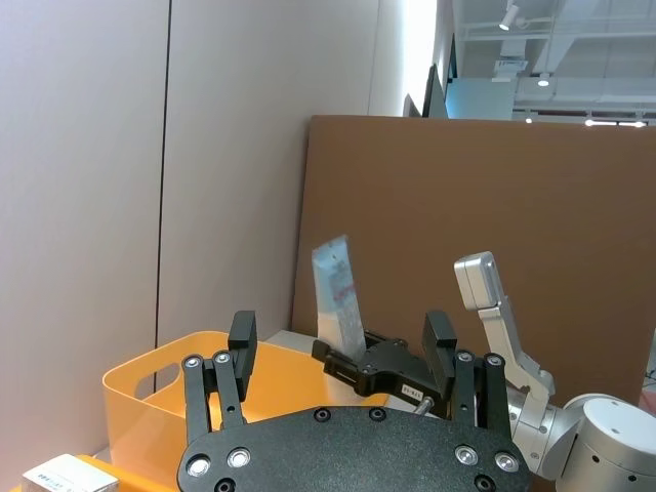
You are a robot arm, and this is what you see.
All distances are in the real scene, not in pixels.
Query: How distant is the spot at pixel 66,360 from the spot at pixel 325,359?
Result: Looks like 282mm.
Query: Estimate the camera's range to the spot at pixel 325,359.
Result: Somewhere near 409mm.
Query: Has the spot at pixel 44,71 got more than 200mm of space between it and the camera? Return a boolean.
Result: true
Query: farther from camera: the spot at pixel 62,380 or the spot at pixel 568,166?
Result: The spot at pixel 568,166, I'd say.
